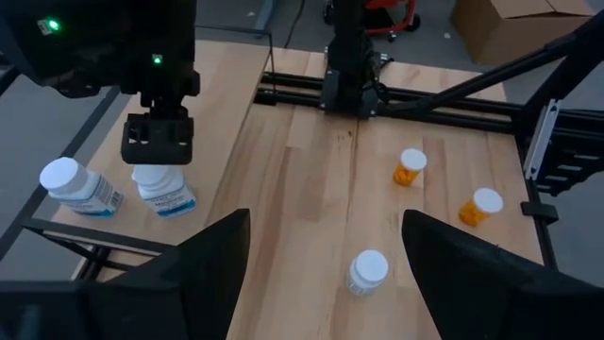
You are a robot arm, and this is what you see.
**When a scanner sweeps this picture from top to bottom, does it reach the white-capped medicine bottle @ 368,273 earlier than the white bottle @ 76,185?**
No.

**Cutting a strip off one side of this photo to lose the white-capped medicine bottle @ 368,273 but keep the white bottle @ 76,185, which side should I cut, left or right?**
Right.

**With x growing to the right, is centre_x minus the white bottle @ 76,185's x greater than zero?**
Yes.

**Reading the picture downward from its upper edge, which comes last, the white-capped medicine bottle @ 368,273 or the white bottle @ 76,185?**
The white-capped medicine bottle.

